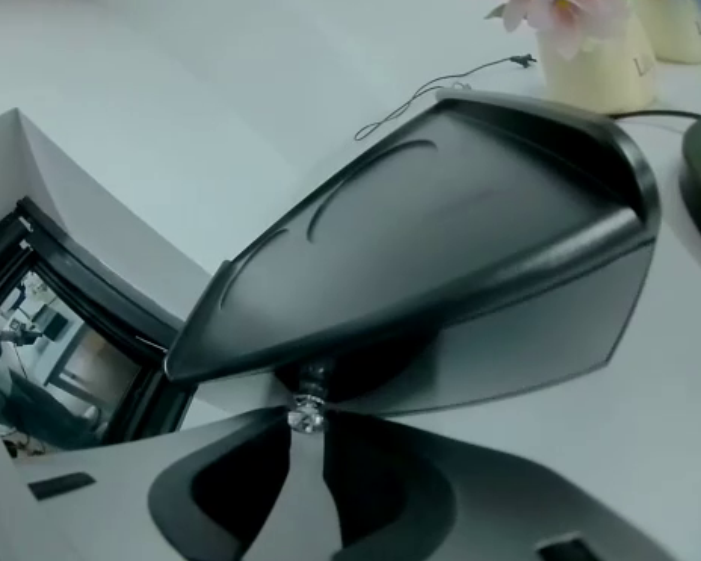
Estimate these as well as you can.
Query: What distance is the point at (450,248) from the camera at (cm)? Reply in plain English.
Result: The point at (450,248) lies at roughly 6.1 centimeters from the camera.
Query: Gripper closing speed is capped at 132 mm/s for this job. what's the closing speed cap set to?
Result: 132 mm/s
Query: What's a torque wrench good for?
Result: It tightens a bolt or nut to a set torque so it isn't over- or under-tightened.
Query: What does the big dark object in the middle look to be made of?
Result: It looks like smooth, slightly glossy plastic.
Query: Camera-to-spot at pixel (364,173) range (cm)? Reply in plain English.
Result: The camera sees the spot at pixel (364,173) at a depth of 14.1 centimeters.
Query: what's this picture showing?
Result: A wrist-camera view of a dark, molded object just beyond the gripper on a white surface, with a flower and a pale container behind it.
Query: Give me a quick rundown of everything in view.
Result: A large dark, glossy plastic-looking object with curved ridges fills the middle of a white surface, with dark gripper parts below it. At the top right there's a pink flower by a cream-colored container, and a thin dark cord lies nearby. On the left, a black-framed opening or reflective panel shows part of a room.
